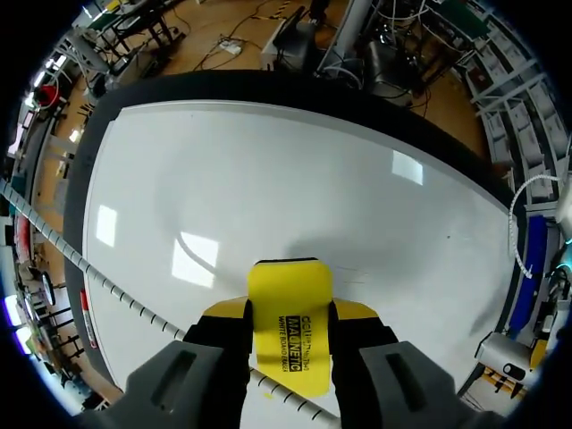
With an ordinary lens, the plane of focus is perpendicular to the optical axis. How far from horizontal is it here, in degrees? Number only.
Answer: 4
